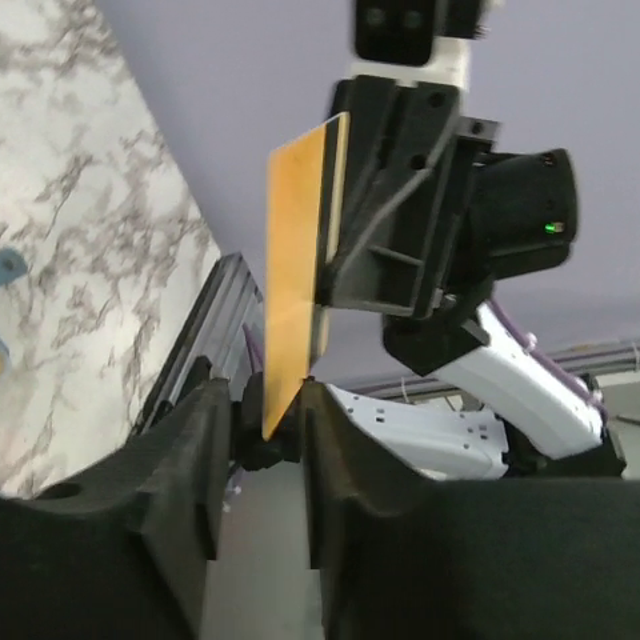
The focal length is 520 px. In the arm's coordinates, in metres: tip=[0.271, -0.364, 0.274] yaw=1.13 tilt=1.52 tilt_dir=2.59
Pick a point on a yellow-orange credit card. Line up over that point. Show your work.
Yellow-orange credit card: at (306, 170)
Spot straight below the gripper: (264, 392)
Error right in the picture ~ -0.040 m, ignoring height (the point only appears right of the landing spot because of the viewpoint)
Error up in the picture ~ 0.038 m
Picture right, in the arm's axes = (cos(yaw), sin(yaw)) = (cos(1.13), sin(1.13)) = (0.427, 0.904)
Picture up, in the arm's axes = (-sin(yaw), cos(yaw)) = (-0.904, 0.427)
Move = error right * picture right + error up * picture up = -0.040 * (0.427, 0.904) + 0.038 * (-0.904, 0.427) = (-0.051, -0.020) m
New position = tip + move = (0.271, -0.364) + (-0.051, -0.020) = (0.220, -0.384) m
Length of the move = sqrt((-0.051)**2 + (-0.020)**2) = 0.055 m
Lined up before moving (within 0.02 m)? 0.055 >= 0.02, so no
